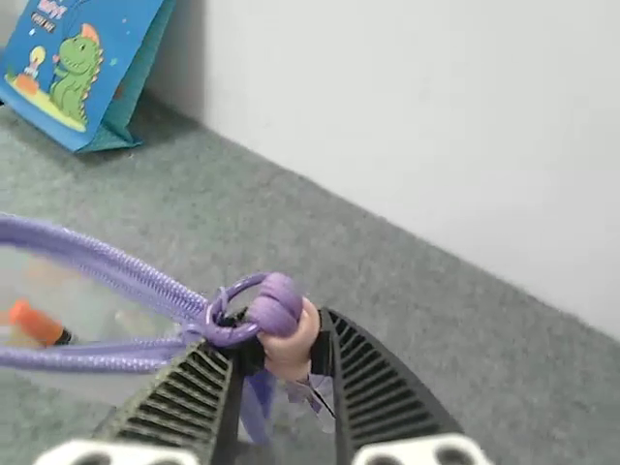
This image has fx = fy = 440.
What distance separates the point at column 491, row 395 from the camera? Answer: 34.2 centimeters.
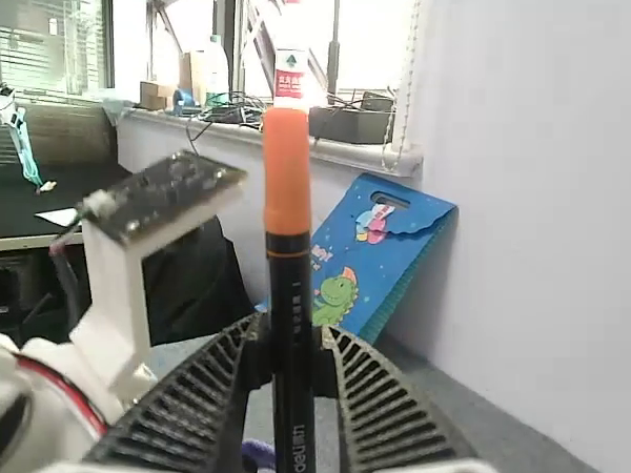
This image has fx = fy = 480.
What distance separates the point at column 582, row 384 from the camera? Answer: 48.6 centimeters.
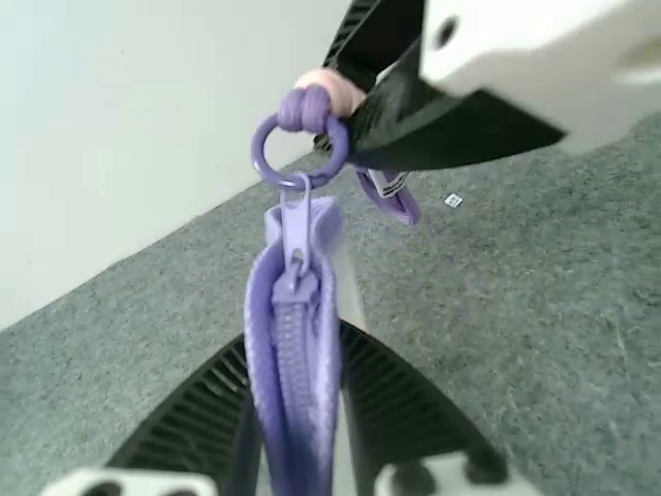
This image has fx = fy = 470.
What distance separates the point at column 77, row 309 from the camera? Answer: 38.0 centimeters.
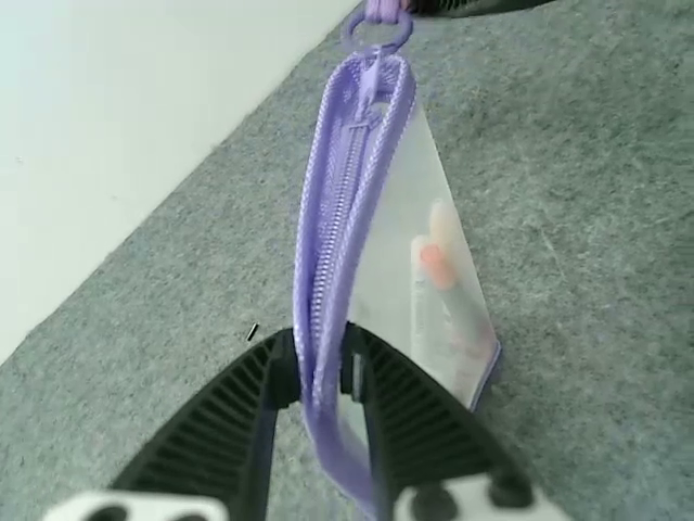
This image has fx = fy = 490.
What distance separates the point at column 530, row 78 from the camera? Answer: 36.3 centimeters.
